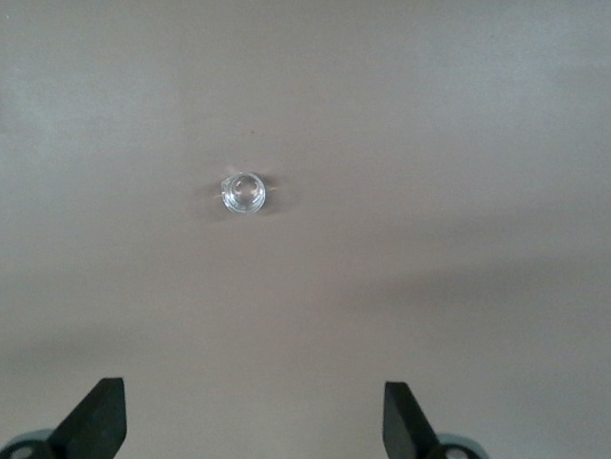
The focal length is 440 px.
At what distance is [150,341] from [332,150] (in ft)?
1.143

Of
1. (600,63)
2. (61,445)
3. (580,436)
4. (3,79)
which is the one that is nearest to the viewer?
(61,445)

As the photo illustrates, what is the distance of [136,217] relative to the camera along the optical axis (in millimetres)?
551

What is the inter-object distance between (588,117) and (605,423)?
436 millimetres

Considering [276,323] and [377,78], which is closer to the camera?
[377,78]

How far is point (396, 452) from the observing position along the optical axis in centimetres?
13.8

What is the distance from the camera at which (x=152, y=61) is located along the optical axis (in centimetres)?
51.8

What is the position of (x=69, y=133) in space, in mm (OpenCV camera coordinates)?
(-289, -118, 526)

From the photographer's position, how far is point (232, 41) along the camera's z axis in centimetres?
52.0

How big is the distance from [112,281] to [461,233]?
459 millimetres

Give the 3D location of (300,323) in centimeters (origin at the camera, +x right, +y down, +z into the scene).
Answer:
(-0.6, 12.6, 59.1)

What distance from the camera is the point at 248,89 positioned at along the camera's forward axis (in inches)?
20.92

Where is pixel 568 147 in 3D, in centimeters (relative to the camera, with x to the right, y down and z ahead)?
(33.4, -10.4, 57.2)

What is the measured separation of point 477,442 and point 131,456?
0.495 meters

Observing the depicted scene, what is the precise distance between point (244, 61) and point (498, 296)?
0.448 m

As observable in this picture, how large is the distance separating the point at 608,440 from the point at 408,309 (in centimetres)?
36.5

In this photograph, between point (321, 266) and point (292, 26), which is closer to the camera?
point (292, 26)

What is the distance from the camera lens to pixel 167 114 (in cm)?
53.0

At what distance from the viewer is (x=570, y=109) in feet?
1.847

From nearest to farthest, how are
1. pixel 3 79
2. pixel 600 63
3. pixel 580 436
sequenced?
pixel 3 79
pixel 600 63
pixel 580 436

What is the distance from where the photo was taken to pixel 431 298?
23.48 inches

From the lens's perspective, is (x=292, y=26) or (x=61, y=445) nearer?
(x=61, y=445)

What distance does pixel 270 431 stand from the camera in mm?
617
